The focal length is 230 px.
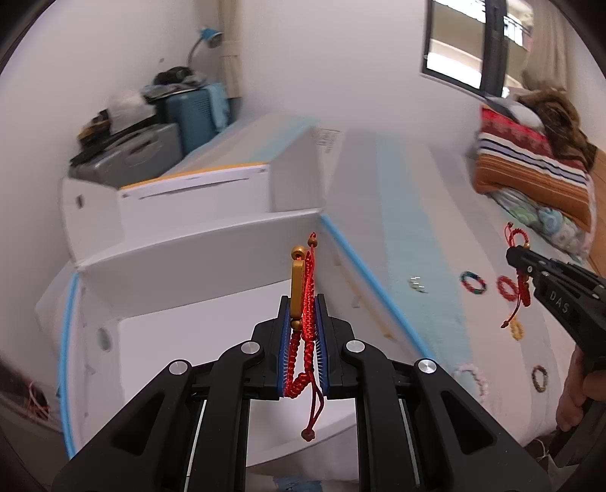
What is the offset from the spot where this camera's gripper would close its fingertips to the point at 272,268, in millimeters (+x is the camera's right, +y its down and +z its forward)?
(-41, -6, 203)

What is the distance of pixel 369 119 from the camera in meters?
1.067

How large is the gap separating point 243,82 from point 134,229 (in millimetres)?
1090

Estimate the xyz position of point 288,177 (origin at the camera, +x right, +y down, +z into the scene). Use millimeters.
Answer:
(-23, -125, 396)

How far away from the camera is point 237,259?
293mm

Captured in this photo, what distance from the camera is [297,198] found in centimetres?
37.2

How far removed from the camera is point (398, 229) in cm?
50.3

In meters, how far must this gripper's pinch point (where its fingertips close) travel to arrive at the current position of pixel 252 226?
0.164

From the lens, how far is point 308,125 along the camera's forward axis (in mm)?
1037

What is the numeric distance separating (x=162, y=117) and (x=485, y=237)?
1.270m

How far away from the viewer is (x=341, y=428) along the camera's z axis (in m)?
0.206

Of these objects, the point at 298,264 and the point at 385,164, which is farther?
the point at 385,164

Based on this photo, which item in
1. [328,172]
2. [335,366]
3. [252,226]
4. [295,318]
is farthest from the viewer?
[328,172]

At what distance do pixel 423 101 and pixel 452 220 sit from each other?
808 millimetres

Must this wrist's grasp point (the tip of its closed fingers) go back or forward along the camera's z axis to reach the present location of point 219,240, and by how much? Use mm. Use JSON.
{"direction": "forward", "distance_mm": 133}

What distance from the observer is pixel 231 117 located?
117.7 cm

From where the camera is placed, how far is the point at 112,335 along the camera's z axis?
229 millimetres

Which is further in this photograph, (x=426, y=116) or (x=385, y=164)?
(x=426, y=116)

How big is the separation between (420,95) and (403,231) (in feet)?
3.132

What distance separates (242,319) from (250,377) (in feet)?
0.829

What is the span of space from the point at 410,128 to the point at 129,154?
4.245 ft

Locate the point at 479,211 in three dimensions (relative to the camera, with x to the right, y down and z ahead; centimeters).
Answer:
(64.4, -13.6, 65.5)

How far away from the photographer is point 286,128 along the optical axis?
0.991 m

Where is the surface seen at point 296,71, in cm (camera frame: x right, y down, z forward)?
(-2.6, -93.5, 97.0)

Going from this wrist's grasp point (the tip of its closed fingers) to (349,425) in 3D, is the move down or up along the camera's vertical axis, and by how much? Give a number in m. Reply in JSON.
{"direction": "down", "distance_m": 0.170}

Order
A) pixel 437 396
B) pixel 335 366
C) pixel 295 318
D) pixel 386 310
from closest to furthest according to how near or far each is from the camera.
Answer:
pixel 437 396
pixel 335 366
pixel 295 318
pixel 386 310

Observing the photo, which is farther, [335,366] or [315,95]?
[315,95]
